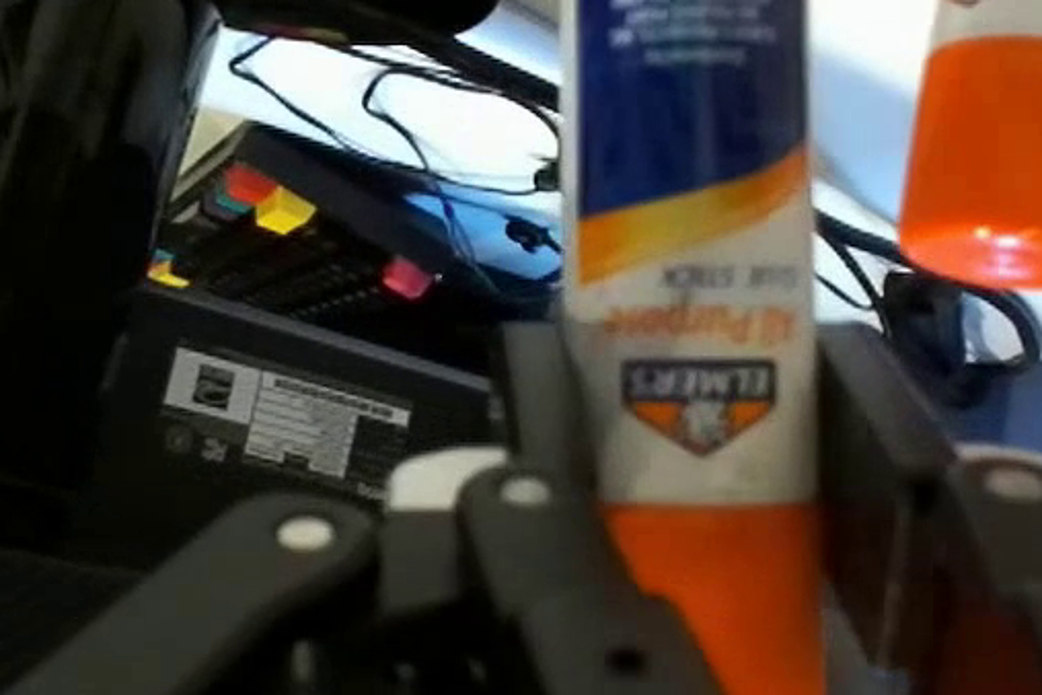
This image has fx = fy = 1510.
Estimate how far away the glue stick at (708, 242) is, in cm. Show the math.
Actual size ≈ 2.4 cm
Edges: (571, 246), (811, 240)
Size in the image = √((811 - 571)² + (246 - 240)²) = 240 px
Distance = focal length × actual size / size in the image = 1510 × 2.4 / 240 = 15.1 cm
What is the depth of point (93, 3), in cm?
36.0
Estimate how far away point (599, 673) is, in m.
0.094
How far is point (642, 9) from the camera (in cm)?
15.2
